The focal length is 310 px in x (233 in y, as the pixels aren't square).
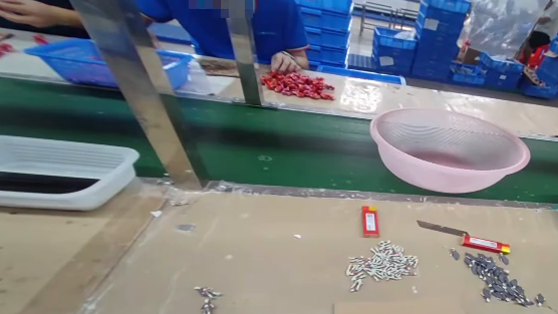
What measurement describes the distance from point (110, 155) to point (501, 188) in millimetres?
701

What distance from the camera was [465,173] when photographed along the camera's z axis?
539 mm

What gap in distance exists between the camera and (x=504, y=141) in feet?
1.928

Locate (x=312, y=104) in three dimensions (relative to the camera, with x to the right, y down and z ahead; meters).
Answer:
(0.098, -0.191, 0.980)

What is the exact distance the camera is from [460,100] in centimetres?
109.2

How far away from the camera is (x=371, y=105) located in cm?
100.3

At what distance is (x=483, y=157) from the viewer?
24.17 inches

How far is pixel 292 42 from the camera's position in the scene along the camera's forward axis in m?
1.321

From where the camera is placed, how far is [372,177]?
25.70 inches

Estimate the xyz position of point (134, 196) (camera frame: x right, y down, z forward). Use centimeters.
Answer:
(-21.0, 9.2, 62.3)

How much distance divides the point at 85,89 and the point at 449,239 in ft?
3.088

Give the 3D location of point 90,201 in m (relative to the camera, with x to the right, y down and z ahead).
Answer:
(-0.248, 0.095, 0.584)

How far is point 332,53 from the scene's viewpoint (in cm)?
201.7

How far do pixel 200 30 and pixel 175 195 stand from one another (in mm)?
1001

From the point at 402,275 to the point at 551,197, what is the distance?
0.456 metres

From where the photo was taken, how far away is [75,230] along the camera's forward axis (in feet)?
1.837
